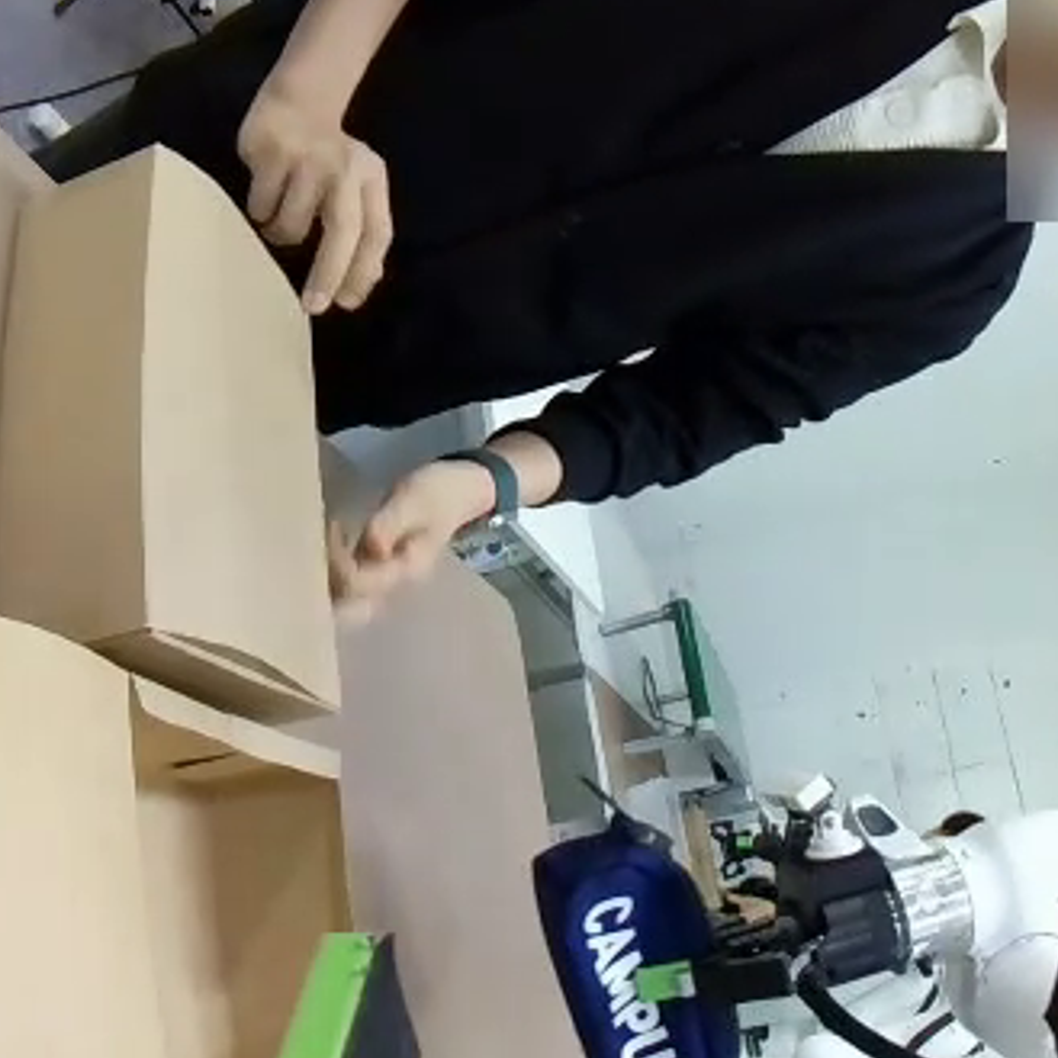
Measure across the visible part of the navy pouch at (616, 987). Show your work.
True span ≈ 9.1 cm
Edge pixels: (566, 1004), (697, 961)
Span in the image = √((697 - 566)² + (1004 - 961)²) = 138 px
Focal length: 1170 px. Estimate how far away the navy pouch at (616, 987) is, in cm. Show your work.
Depth = focal length × true span / span in the image = 1170 × 9.1 / 138 = 77.2 cm
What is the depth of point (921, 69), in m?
0.720
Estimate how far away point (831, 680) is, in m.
3.777
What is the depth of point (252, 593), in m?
0.511
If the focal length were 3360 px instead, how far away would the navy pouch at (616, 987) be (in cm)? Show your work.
Depth = focal length × true span / span in the image = 3360 × 9.1 / 138 = 221.6 cm
